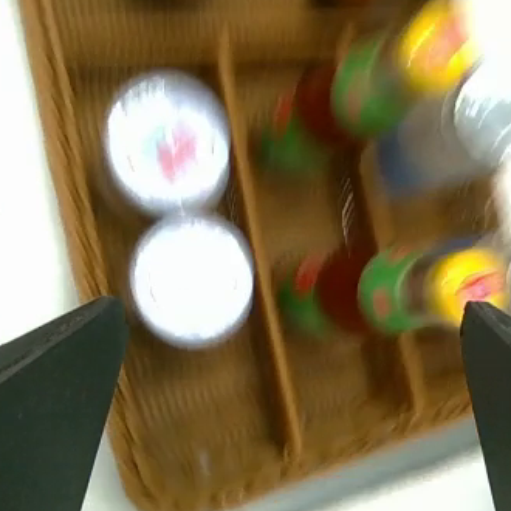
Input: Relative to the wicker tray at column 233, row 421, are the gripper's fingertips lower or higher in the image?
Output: Higher.
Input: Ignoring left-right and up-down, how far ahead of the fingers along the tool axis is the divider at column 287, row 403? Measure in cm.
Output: 8.1 cm.
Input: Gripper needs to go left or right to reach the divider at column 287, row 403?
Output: Left.
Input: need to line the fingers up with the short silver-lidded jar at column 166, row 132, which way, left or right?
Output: Left.
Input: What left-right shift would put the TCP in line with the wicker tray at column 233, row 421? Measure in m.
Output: 0.049 m to the left.
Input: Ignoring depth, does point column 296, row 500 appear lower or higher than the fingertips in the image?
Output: Lower.
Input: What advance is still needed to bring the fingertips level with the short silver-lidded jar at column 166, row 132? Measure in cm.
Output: 16.7 cm.
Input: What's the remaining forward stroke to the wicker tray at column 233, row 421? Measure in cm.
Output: 8.6 cm.
